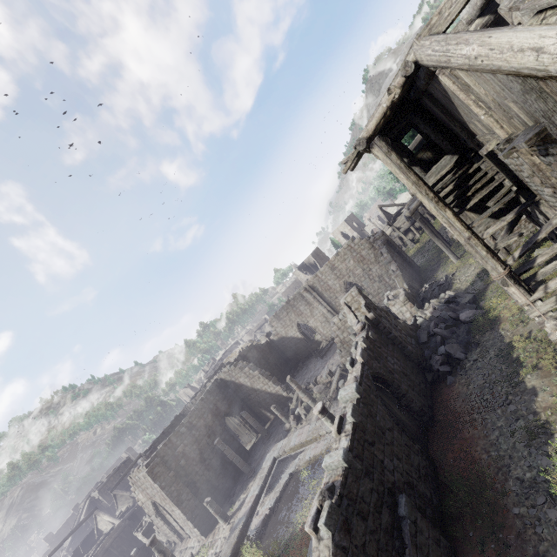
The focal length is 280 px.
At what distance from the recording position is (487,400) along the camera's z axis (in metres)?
10.2

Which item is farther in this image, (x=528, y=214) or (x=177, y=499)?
(x=177, y=499)

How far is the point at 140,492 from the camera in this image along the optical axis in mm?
22750

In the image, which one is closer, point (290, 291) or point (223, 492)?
point (223, 492)

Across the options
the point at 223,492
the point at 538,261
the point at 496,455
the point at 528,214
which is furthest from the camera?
the point at 223,492

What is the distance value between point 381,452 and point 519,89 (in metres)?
9.29

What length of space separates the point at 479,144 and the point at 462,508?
1054 centimetres

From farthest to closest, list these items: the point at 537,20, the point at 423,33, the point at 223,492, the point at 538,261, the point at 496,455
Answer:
the point at 223,492 → the point at 496,455 → the point at 538,261 → the point at 423,33 → the point at 537,20

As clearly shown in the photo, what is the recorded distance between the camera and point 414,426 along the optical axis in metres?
11.1

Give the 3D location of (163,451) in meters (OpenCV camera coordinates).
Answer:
(-9.20, 13.78, 22.22)

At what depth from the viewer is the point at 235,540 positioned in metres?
16.4

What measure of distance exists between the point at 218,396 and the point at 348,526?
2390 centimetres

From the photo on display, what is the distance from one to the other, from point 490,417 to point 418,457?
9.33 ft

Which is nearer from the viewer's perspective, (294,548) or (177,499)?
(294,548)

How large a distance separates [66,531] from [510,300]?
78454 millimetres

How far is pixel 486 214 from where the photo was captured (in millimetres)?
9164

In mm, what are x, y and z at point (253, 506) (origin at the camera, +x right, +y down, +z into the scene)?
(-1617, 14837, 18156)

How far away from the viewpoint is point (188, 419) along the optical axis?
2498cm

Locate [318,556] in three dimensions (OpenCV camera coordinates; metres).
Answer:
(0.88, 6.04, 6.05)

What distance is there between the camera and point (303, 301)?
33.2 meters

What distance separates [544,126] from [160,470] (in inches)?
1067

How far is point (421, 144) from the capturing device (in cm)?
2959

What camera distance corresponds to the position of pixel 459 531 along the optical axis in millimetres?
7547
